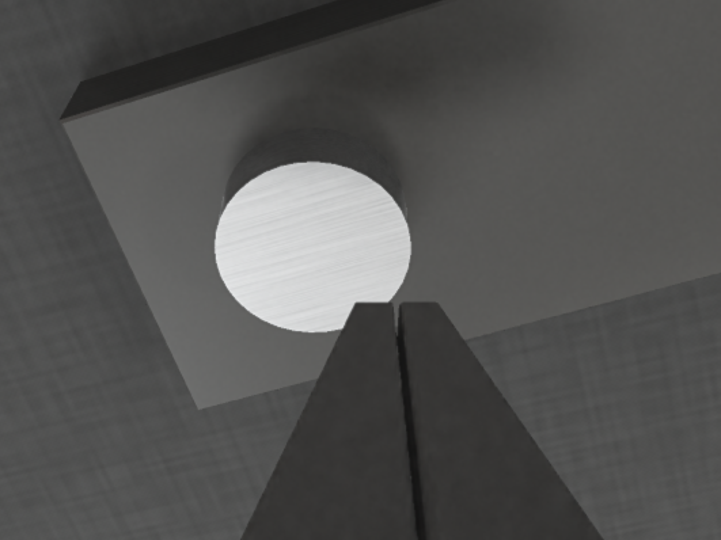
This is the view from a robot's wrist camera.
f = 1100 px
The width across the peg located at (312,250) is 0.028 meters.
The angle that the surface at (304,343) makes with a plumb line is 90°.
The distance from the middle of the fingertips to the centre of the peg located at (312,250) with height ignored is 0.012 meters.
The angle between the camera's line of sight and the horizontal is 59°.
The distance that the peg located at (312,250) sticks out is 0.012 meters.
